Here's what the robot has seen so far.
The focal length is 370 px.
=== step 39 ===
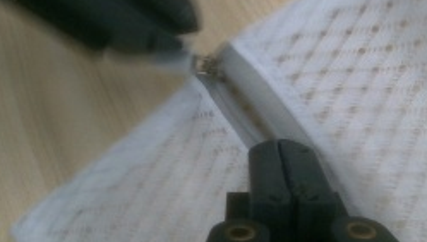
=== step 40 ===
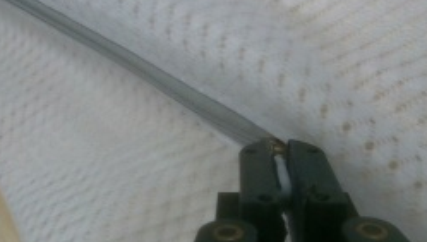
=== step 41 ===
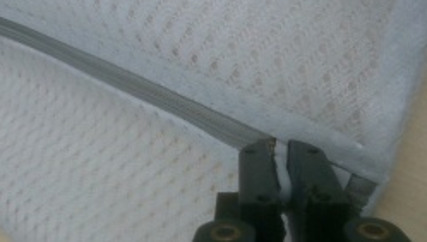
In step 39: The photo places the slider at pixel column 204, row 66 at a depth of 12.9 centimetres.
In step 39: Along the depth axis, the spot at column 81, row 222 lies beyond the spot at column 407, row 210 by 3.1 centimetres.
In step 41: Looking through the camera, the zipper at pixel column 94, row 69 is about 16.9 centimetres away.
